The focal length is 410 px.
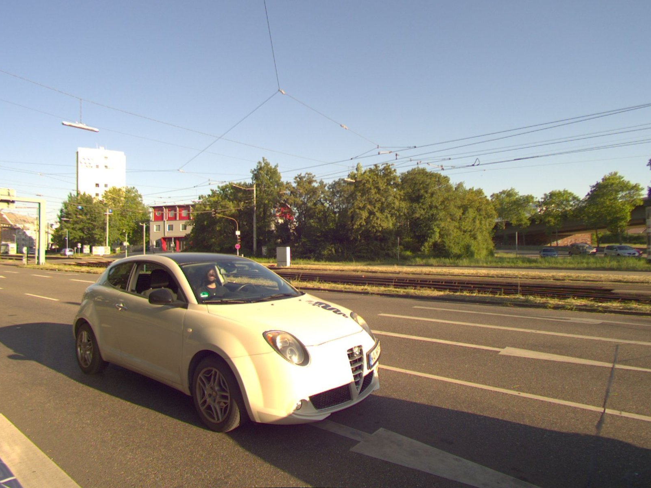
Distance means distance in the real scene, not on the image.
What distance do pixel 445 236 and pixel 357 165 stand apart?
1370 cm

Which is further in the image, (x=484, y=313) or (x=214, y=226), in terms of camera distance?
(x=214, y=226)

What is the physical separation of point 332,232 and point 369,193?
8.44m

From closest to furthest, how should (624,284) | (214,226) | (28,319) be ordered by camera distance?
(28,319)
(624,284)
(214,226)

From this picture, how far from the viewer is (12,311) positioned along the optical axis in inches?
383

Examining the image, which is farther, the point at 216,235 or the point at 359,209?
the point at 216,235

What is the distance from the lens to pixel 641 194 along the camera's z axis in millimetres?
74592

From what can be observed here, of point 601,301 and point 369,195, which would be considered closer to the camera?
point 601,301

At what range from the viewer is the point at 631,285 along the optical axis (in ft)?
56.1

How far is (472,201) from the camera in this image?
60.6 metres

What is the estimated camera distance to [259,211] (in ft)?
202

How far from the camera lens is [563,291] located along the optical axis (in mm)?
15152

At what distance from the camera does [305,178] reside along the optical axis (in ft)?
185

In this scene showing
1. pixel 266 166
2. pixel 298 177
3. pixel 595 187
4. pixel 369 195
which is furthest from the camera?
pixel 595 187

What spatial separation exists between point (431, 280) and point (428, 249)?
30.0m

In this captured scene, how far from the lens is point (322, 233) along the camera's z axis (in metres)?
51.8

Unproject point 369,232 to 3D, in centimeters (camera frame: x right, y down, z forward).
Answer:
(519, -139, 4865)

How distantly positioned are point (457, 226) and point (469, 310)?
50.0 metres

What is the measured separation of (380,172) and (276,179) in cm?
1913

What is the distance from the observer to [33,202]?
3467 cm

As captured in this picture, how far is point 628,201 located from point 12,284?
89.5 metres

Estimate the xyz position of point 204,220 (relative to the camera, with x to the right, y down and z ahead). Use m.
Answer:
(-22.70, -4.33, 74.60)

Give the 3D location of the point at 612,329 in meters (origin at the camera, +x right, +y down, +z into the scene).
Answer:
(5.10, 1.47, 7.63)
